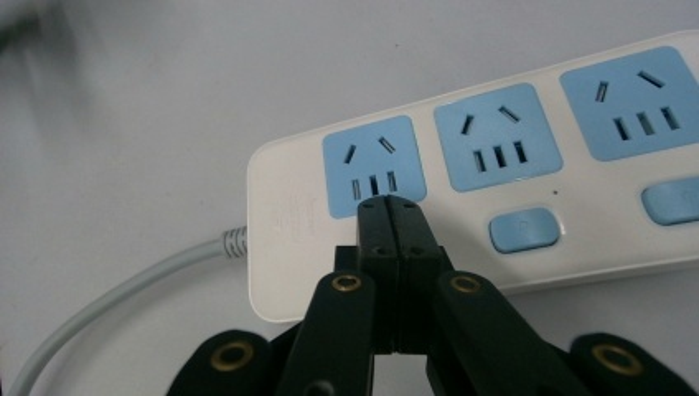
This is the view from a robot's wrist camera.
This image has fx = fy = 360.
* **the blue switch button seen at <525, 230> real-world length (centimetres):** 1.8
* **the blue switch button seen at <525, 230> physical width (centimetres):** 1.1
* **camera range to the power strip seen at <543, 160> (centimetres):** 11.1
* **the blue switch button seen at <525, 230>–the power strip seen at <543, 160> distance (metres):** 0.024
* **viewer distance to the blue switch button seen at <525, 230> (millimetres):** 105
